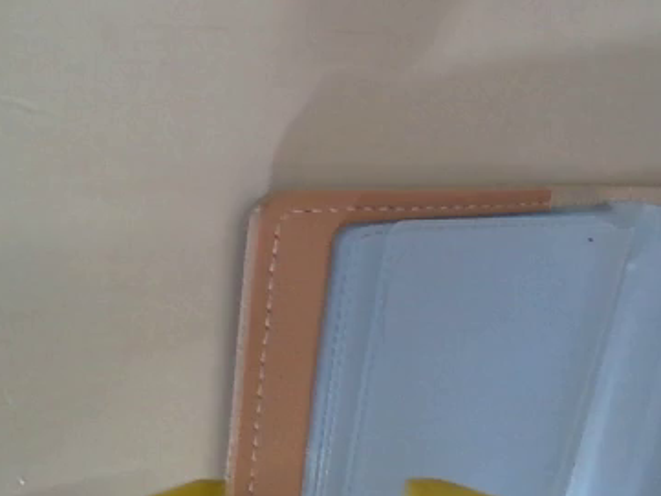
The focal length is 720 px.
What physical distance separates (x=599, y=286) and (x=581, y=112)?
34 millimetres

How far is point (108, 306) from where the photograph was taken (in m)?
0.099

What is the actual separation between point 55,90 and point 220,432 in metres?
0.059

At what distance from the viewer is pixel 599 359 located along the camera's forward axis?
0.492 feet

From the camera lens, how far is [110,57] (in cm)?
8.9

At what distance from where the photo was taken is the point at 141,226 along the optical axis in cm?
9.8

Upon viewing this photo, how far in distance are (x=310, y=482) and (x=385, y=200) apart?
49 millimetres

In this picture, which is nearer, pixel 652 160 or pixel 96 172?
pixel 96 172

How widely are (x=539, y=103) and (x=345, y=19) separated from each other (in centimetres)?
4.3

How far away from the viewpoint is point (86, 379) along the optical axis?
0.331ft

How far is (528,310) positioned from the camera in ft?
0.442

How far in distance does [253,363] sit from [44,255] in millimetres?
35

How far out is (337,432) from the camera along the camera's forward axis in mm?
121

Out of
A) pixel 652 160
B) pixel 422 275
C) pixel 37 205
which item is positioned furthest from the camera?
pixel 652 160

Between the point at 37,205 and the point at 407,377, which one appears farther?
the point at 407,377

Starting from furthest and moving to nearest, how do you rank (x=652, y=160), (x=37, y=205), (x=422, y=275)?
1. (x=652, y=160)
2. (x=422, y=275)
3. (x=37, y=205)

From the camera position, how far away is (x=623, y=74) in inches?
5.38

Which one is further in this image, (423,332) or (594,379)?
(594,379)

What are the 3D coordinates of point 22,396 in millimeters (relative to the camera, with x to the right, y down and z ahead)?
(-42, 20, 97)

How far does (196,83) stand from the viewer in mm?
95

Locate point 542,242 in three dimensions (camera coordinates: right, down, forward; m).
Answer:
(0.038, -0.001, 0.131)

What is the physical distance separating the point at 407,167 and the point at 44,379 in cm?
6.4

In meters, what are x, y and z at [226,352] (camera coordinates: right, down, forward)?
(-0.016, 0.016, 0.111)
